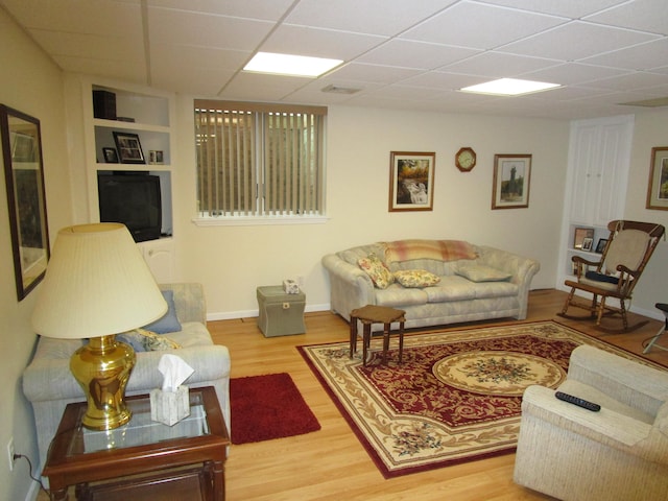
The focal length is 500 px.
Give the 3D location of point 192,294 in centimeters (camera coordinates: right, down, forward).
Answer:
(-117, 37, 411)

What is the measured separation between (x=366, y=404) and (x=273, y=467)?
97 centimetres

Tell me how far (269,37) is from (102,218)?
2471 millimetres

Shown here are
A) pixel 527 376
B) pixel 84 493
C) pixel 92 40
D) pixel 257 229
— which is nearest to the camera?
pixel 84 493

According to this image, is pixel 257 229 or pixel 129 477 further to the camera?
pixel 257 229

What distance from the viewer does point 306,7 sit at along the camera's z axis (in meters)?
2.34

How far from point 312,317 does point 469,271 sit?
1.90 meters

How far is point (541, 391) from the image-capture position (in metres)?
2.68

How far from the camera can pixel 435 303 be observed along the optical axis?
5.32 meters

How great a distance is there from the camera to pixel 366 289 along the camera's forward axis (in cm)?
501

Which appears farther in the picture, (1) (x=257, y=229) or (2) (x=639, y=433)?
(1) (x=257, y=229)

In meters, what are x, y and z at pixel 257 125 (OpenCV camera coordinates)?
(-0.84, -1.37, 5.47)

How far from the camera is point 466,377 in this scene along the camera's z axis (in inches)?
165

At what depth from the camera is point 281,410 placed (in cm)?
358

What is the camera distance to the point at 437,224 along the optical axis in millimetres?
6480

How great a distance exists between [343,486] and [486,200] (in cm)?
484

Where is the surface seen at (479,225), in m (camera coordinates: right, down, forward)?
(1.97, -0.33, 6.73)

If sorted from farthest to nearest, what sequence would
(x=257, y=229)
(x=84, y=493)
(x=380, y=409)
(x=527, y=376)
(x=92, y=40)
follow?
(x=257, y=229)
(x=527, y=376)
(x=380, y=409)
(x=92, y=40)
(x=84, y=493)

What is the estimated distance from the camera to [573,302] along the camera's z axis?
630 cm

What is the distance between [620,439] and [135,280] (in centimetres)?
233

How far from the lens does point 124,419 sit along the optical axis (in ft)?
7.40

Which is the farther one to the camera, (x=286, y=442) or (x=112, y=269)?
(x=286, y=442)

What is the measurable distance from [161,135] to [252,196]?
1.13 meters
